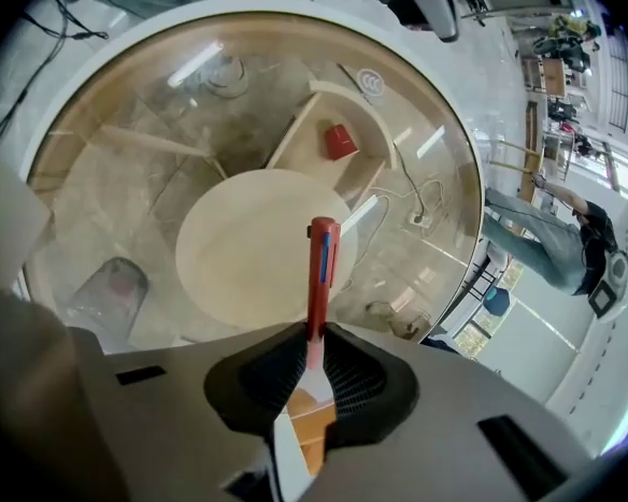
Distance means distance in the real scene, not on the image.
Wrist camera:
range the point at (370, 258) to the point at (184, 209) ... 30 inches
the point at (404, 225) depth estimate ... 30 inches
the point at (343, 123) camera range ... 14 inches
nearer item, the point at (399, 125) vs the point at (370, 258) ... the point at (399, 125)
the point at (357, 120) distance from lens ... 13 inches
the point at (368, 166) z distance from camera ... 17 inches
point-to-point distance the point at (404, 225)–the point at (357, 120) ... 23 inches
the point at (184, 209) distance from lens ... 15 inches
